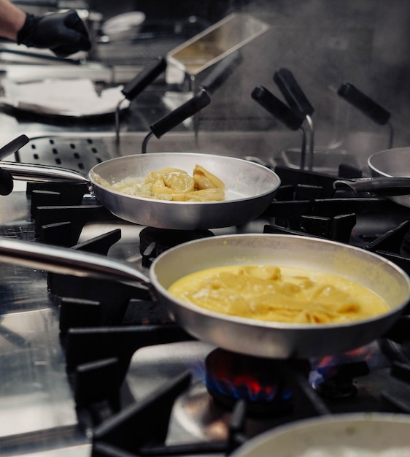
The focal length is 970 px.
Q1. I want to know how far the pan rim @ column 190, row 154 is from the camera. In m, please. A rough figure will do. Tell me briefly.
A1. I'd estimate 1.3 m.

Q2. which one is more distant the metal container @ column 212, row 46 or the spot at pixel column 20, row 312
Tell me briefly.
A2. My answer is the metal container @ column 212, row 46.

Q3. What's the camera depth reading for the food in pan @ column 278, row 293? In m, please. A rough figure will do. Tell me briefly.
A3. About 1.0 m.

Q4. Say the depth of the silver pan body @ column 187, row 214. In m, please. A rough figure will do. Tell me briefly.
A4. The depth is 1.1 m.

